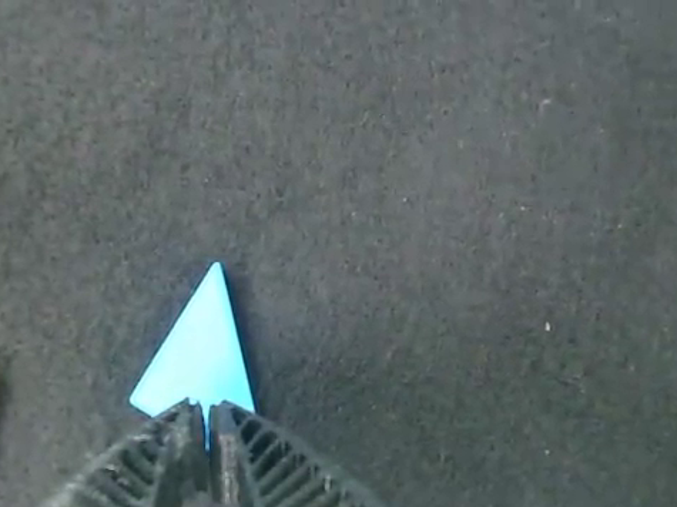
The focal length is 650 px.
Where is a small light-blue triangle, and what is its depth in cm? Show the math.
Location: (201, 349)
Opposite edges: (170, 331), (249, 380)
Span in the image = √((249 - 170)² + (380 - 331)²) = 93 px
Actual span ≈ 2.0 cm
Depth = focal length × actual span / span in the image = 650 × 2.0 / 93 = 14.0 cm
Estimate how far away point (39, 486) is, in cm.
14.2
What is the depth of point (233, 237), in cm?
14.5
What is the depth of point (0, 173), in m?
0.141
